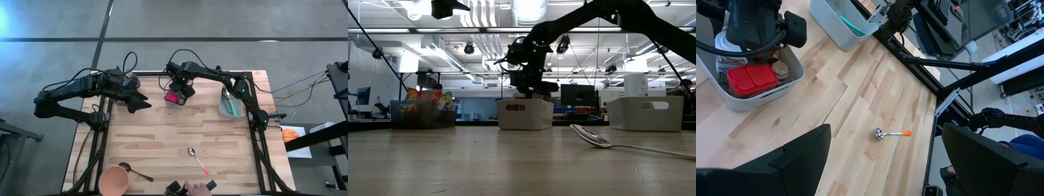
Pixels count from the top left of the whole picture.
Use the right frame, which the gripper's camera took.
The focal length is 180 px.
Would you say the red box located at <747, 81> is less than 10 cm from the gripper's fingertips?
No
